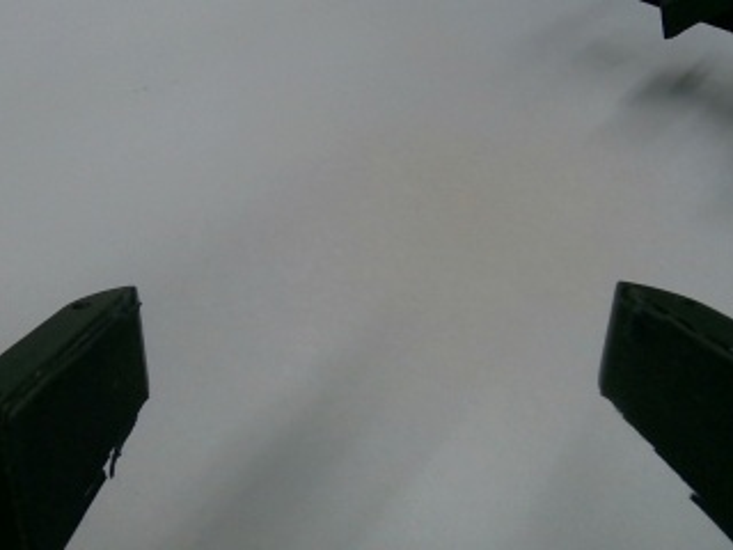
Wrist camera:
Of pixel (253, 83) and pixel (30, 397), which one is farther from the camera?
pixel (253, 83)
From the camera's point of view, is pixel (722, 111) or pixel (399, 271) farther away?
pixel (722, 111)
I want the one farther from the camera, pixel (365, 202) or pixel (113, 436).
pixel (365, 202)
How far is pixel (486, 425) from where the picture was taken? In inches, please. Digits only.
6.8
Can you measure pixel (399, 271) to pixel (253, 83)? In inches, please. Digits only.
6.2
